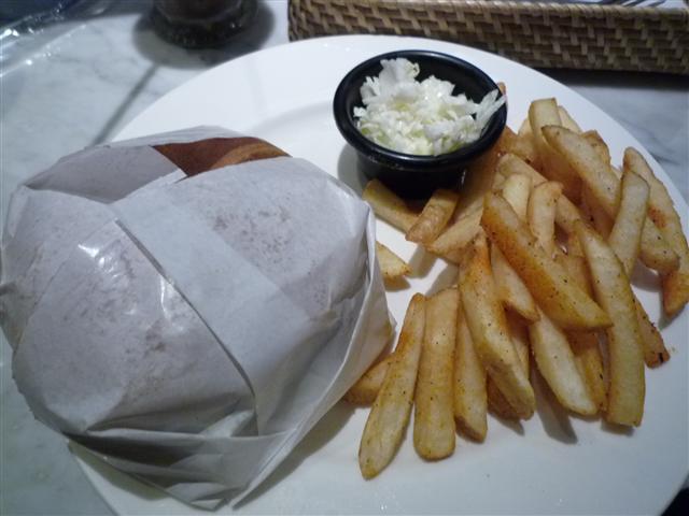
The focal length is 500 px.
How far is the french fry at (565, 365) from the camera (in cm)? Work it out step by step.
Endpoints: (539, 311), (586, 416)
Actual size ≈ 4.4 cm
Size in the image = √((586 - 539)² + (416 - 311)²) = 115 px
Depth = focal length · actual size / size in the image = 500 · 4.4 / 115 = 19.1 cm
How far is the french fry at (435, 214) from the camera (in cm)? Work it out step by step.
Endpoints: (452, 190), (417, 243)
Actual size ≈ 2.8 cm
Size in the image = √((452 - 417)² + (243 - 190)²) = 64 px
Depth = focal length · actual size / size in the image = 500 · 2.8 / 64 = 21.9 cm
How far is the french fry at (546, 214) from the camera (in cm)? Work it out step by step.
Endpoints: (555, 182), (546, 252)
Actual size ≈ 3.0 cm
Size in the image = √((555 - 546)² + (252 - 182)²) = 71 px
Depth = focal length · actual size / size in the image = 500 · 3.0 / 71 = 21.1 cm
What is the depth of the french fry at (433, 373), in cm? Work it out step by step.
Endpoints: (440, 291), (434, 460)
Actual size ≈ 6.4 cm
Size in the image = √((440 - 434)² + (460 - 291)²) = 169 px
Depth = focal length · actual size / size in the image = 500 · 6.4 / 169 = 18.9 cm
